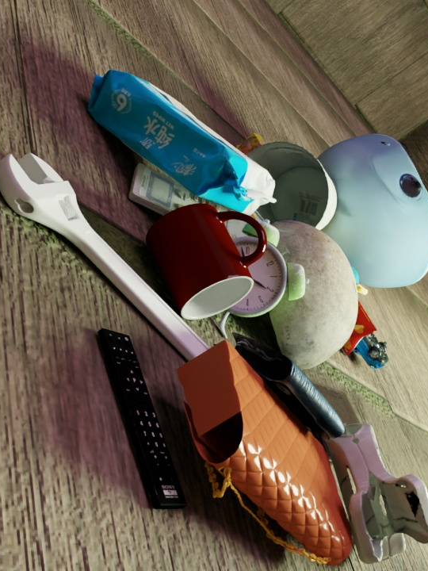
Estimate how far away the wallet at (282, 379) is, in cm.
63.6
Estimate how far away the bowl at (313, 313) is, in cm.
84.1
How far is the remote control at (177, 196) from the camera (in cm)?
75.8
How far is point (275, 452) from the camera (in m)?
0.53
